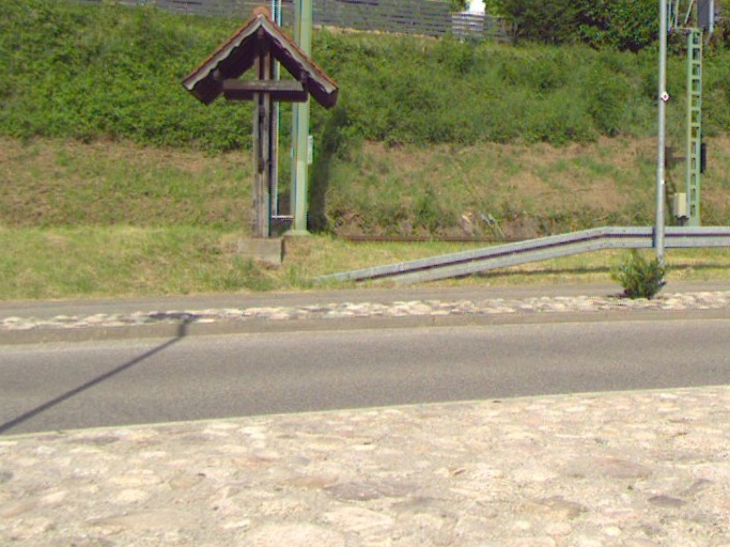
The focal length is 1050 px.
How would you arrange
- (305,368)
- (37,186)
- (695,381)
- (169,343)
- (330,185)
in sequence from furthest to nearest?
(330,185), (37,186), (169,343), (305,368), (695,381)

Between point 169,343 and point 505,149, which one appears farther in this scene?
point 505,149

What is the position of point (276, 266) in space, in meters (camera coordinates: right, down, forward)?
(-1.10, -0.09, 13.54)

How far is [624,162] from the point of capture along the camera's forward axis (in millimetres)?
30956

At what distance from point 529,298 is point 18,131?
61.7 feet

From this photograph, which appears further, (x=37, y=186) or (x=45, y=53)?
(x=45, y=53)

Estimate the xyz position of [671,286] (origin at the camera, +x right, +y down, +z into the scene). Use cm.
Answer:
(379, 17, 1276)

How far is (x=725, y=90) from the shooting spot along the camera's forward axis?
35658 millimetres

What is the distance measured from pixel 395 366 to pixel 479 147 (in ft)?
76.3

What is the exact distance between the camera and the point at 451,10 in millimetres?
36530

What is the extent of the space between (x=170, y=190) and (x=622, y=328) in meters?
17.8

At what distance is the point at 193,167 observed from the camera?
27.1 m

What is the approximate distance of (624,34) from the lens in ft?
123

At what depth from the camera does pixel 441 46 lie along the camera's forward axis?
1335 inches

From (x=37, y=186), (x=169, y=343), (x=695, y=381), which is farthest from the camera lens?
(x=37, y=186)

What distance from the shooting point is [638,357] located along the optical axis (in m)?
8.39

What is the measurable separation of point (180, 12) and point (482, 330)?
26.1 metres

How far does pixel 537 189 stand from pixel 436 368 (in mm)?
21957

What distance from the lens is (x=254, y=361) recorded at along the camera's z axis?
795cm

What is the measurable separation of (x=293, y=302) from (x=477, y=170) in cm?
1922

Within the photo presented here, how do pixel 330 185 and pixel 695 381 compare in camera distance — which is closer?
pixel 695 381

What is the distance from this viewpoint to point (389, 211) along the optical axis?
27.1m

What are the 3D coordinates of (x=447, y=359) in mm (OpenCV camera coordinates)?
(653, 643, 8214)
